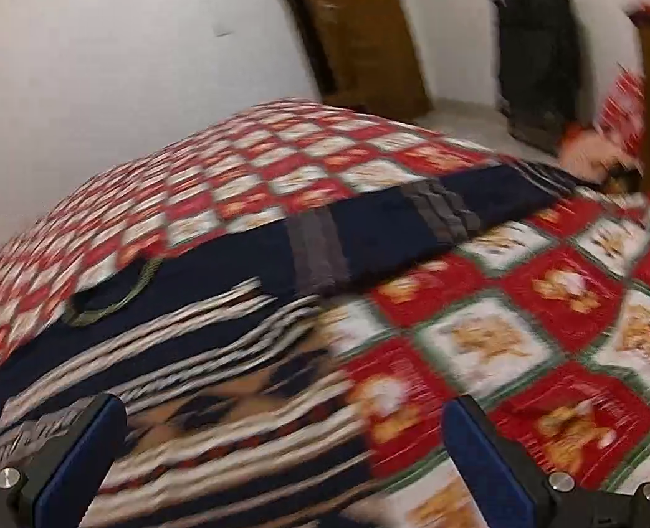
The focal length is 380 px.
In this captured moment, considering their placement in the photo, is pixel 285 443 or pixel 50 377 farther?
pixel 50 377

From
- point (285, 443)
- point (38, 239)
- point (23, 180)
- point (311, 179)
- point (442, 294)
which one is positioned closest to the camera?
point (285, 443)

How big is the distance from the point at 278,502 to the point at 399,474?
0.074 metres

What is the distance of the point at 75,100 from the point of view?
1.667 m

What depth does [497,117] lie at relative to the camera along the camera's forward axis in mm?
2184

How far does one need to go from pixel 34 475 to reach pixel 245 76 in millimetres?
2348

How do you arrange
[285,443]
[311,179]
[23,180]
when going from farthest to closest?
[23,180] → [311,179] → [285,443]

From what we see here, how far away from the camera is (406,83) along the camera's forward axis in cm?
230.0

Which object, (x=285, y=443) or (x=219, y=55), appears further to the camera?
(x=219, y=55)

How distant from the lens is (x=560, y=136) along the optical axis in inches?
61.48

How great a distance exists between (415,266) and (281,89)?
2156 millimetres

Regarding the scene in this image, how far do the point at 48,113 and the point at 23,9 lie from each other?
71.1 cm

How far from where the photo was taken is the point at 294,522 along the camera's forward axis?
18.5 centimetres

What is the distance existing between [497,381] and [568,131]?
179.4cm

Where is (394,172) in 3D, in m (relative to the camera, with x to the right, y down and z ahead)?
(0.096, -0.124, 0.509)

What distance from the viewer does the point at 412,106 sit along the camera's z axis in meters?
2.391

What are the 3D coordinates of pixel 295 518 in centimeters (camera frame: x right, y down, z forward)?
(-1.4, 14.6, 18.7)

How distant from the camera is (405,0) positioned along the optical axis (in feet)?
7.530

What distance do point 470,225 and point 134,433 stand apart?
36.6 cm

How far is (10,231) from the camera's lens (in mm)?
1689

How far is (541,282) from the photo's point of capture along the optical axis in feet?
0.991

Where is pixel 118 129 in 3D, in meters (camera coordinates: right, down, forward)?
(-1.126, -0.776, 1.843)

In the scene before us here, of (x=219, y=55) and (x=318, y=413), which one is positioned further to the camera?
(x=219, y=55)
